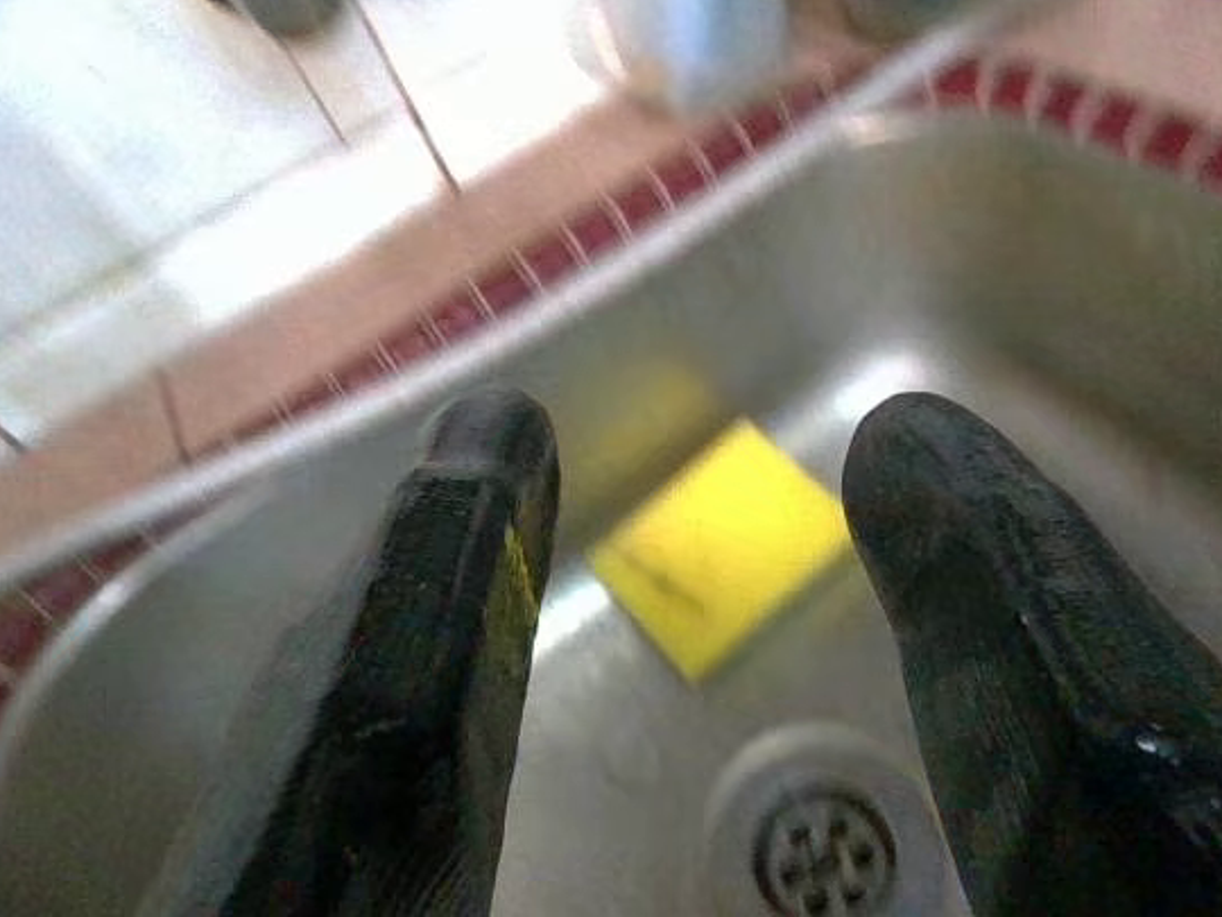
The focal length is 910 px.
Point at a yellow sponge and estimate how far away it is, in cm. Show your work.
Pixel: (704, 564)
Opposite edges: (638, 622), (804, 475)
Apparent size = sqrt((804 - 638)^2 + (622 - 475)^2) = 222 px
Actual size ≈ 9.3 cm
Distance from the camera = focal length * actual size / apparent size = 910 * 9.3 / 222 = 38.1 cm
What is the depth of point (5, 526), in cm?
31.0
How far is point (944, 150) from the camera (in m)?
0.335
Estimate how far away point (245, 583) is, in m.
0.309
